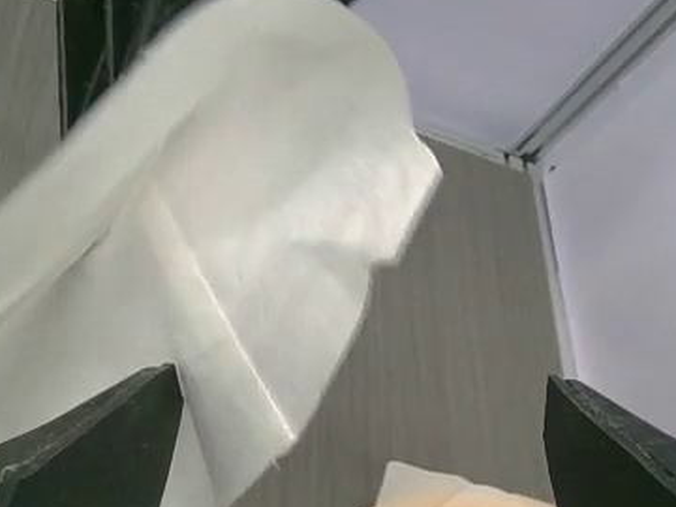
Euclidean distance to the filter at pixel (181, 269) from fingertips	43 millimetres
